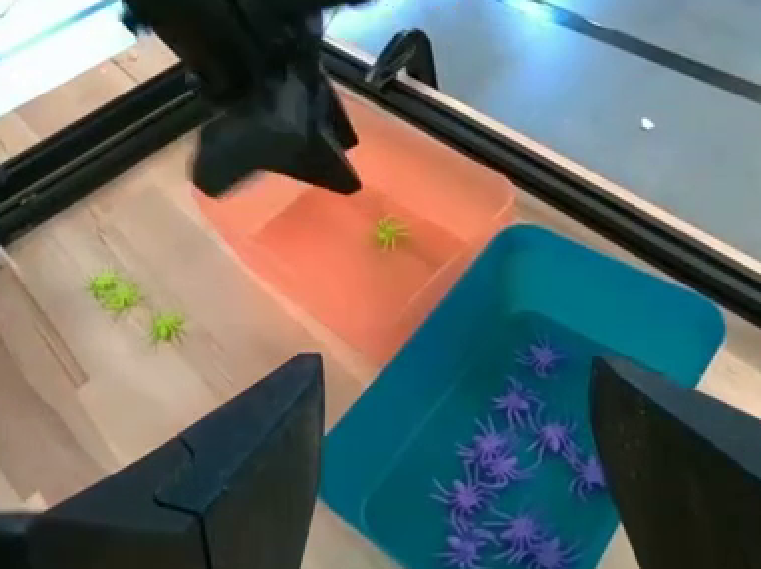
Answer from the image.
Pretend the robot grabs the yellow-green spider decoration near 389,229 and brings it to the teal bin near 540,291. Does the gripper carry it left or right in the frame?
Right.

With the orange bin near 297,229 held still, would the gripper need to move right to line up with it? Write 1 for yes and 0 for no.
0

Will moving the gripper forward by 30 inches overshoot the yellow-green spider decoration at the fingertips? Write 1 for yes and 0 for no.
1

